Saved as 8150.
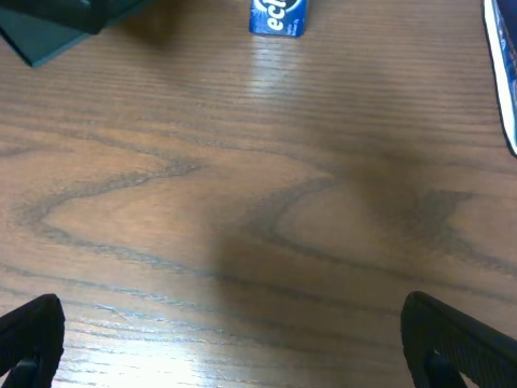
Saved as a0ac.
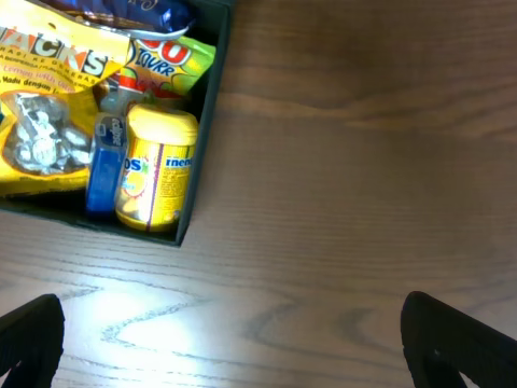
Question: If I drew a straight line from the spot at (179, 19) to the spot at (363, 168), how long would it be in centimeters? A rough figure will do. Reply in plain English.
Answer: About 22 cm apart.

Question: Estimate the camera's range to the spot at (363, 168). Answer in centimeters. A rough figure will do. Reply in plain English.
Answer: About 35 cm.

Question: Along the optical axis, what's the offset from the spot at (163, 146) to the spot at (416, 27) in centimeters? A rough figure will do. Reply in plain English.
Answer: The spot at (416, 27) sits 10 cm further back.

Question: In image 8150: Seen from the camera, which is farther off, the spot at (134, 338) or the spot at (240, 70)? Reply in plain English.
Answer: The spot at (240, 70).

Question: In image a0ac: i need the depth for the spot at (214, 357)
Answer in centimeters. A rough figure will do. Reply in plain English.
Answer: Estimated at 35 cm.

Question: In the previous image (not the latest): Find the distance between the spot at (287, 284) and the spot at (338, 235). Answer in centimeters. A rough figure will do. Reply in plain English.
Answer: I get 4 cm.

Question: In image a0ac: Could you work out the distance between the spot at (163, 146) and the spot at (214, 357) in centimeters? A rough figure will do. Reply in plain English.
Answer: I get 22 cm.

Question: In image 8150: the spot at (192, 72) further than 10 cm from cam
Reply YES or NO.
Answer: YES

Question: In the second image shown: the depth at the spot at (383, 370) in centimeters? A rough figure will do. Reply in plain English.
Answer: 37 cm, roughly.

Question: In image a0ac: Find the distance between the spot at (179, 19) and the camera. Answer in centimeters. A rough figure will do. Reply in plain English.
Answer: Its depth is about 25 cm.

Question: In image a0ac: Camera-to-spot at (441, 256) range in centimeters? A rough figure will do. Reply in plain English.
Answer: Estimated at 37 cm.

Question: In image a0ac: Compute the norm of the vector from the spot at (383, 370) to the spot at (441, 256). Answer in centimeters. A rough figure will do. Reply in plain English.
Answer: They're about 13 cm apart.

